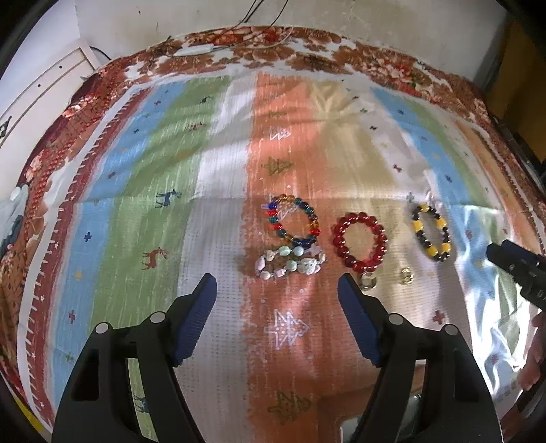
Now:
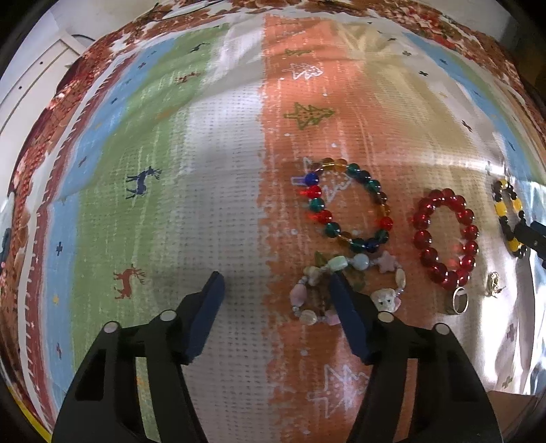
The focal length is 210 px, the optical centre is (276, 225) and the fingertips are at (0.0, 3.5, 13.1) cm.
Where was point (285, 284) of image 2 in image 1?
[253, 260]
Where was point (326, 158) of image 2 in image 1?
[282, 194]
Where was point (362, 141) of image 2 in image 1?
[307, 184]
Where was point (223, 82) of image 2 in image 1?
[223, 135]
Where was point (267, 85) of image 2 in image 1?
[252, 143]
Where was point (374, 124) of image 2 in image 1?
[317, 173]
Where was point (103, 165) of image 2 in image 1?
[134, 182]
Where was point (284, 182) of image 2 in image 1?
[256, 206]
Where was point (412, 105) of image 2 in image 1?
[351, 156]
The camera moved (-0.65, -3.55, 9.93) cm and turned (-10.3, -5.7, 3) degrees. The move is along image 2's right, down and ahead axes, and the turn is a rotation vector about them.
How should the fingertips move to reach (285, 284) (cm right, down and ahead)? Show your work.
Same point in image 1: (253, 260)
Lens distortion: small
Without the rotation = (253, 260) rotated by (10.3, 5.7, -3) degrees = (275, 222)
Shift in y = 222 - 284 = -62 px
Pixels from centre = 222 - 225 = -3 px
Depth = (focal length × move down - pixels from centre × move ahead) / shift = (210 × (-3.55) - (-3) × 9.93) / (-62) = (-745.5 - (-29.79)) / (-62) = -715.71 / (-62) = 11.5 cm
Right of the camera = (x - centre x) × depth / focal length = (285 - 276) × 11.5 / 210 = 0.5 cm
Down from the camera = (y - centre y) × depth / focal length = (284 - 225) × 11.5 / 210 = 3.2 cm
Offset = (right, down, depth) - fingertips = (0.5, 3.2, 11.5) - (0.0, 3.5, 13.1) = (0.5, -0.3, -1.6) cm
Between the fingers? yes
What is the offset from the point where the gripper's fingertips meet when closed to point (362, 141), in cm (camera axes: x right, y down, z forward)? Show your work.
Same point in image 1: (307, 184)
Lens distortion: too large to triangulate
Depth ≈ 14.6 cm
Right of the camera ≈ 6.7 cm
Down from the camera ≈ -6.5 cm
Offset = (right, down, depth) - fingertips = (6.7, -6.5, 14.6) - (0.0, 3.5, 13.1) = (6.7, -10.0, 1.5) cm
Between the fingers? no
